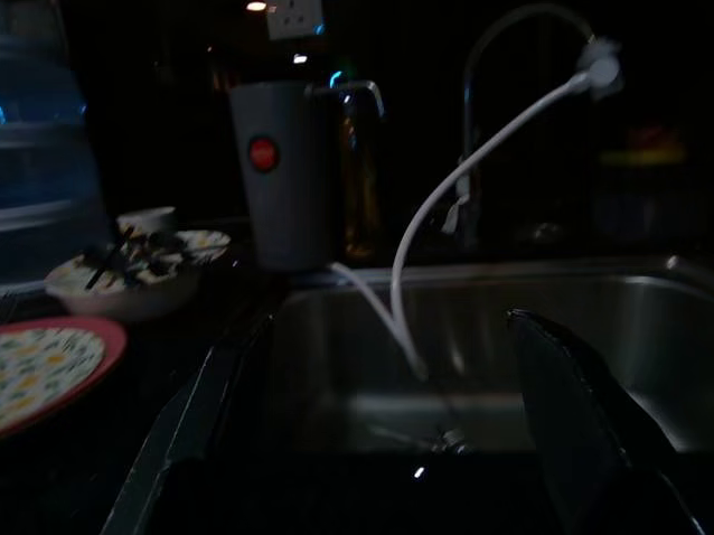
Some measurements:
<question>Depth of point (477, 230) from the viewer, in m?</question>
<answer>0.626 metres</answer>
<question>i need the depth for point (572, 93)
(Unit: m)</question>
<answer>0.494 metres</answer>
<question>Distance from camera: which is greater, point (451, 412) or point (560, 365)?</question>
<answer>point (451, 412)</answer>
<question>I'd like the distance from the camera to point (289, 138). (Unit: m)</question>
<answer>0.556 metres</answer>
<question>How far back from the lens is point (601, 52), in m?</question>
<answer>0.475 metres</answer>
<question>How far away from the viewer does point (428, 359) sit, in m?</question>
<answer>0.608 metres</answer>
